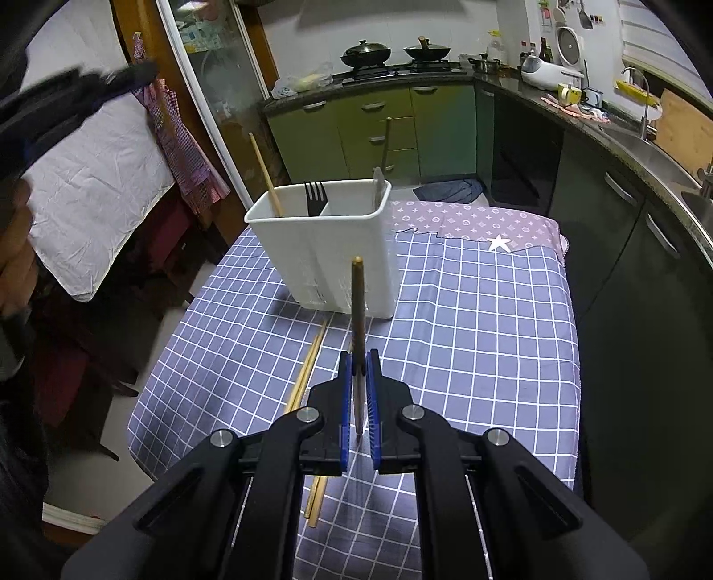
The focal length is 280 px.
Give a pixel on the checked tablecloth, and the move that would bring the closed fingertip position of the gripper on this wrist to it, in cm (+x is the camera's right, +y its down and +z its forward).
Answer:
[468, 339], offset (13.0, 1.5, 16.5)

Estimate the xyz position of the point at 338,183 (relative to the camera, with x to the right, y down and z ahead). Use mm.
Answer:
(-17, -112, 261)

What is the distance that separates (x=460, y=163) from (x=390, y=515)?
189.7 centimetres

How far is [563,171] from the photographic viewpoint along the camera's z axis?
65.4cm

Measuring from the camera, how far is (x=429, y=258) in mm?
381

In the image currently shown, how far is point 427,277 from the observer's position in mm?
359

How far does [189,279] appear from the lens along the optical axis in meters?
1.679

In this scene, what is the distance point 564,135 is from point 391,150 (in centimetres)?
115.7

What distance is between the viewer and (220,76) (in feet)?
3.022

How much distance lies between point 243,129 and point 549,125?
1.417 m

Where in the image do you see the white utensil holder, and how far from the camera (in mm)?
[330,250], 257 mm

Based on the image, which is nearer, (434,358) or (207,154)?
(434,358)

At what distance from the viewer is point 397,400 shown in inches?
3.26

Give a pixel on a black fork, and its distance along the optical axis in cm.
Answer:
[315, 196], 28.2 cm

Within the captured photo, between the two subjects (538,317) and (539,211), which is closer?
(538,317)

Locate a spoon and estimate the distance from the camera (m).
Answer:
(379, 183), 0.244 m

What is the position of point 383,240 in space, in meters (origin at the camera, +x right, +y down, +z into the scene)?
(0.026, -0.048, 0.239)

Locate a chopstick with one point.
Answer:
(265,174)

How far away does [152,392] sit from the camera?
33.3cm

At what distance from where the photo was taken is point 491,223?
1.325ft

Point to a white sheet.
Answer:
(89, 179)

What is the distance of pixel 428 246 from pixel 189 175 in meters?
1.187

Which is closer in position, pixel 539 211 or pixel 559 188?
pixel 559 188
